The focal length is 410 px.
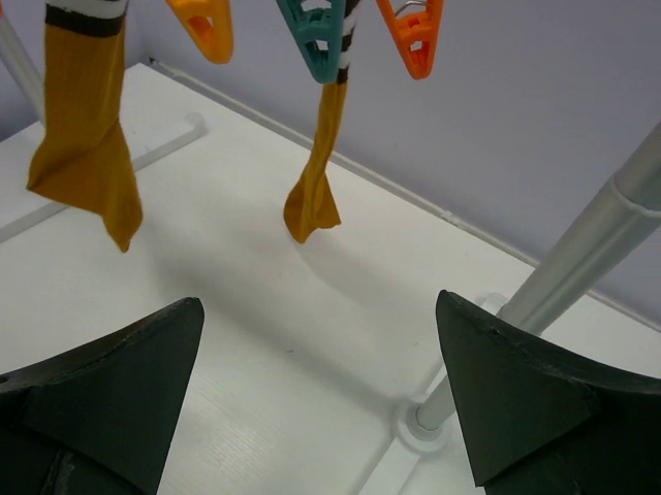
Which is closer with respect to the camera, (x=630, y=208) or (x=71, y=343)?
(x=630, y=208)

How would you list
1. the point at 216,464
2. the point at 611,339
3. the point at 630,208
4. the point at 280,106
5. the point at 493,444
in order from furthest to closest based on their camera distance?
1. the point at 280,106
2. the point at 611,339
3. the point at 216,464
4. the point at 630,208
5. the point at 493,444

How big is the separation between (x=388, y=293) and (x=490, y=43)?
296 mm

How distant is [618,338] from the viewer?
1.638ft

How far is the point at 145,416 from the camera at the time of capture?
0.10m

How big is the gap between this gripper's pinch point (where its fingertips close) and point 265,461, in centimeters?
30.8

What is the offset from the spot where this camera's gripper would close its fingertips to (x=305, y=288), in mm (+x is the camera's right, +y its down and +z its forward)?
(-28, 27, 349)

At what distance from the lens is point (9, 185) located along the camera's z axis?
21.35 inches

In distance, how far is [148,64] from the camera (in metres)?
0.76

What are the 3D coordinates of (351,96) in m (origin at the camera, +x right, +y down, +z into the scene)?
(0.026, -0.213, 0.563)

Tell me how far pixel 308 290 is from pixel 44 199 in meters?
0.36

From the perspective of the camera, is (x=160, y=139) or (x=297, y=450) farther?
(x=160, y=139)

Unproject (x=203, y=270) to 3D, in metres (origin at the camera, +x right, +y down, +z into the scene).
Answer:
(-0.157, 0.025, 0.499)

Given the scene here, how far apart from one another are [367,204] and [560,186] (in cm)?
24.3

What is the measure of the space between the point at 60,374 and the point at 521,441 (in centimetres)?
9.4

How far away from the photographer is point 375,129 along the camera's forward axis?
0.58 m

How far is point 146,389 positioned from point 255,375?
345 millimetres

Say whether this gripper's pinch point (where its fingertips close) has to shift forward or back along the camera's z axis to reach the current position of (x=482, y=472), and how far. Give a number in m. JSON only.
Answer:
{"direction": "back", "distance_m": 0.044}

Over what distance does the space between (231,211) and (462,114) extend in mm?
319

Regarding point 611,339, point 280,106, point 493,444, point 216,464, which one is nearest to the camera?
point 493,444

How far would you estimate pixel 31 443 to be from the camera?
0.07 m

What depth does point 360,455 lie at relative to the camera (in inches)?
15.73

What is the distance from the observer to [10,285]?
1.523ft

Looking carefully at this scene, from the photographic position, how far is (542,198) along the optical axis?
0.50m

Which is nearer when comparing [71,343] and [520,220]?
[71,343]

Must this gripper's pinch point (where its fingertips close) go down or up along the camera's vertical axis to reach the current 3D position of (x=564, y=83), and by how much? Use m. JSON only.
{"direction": "up", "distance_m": 0.186}

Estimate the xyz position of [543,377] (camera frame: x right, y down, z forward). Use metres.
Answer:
(0.039, 0.023, 0.074)
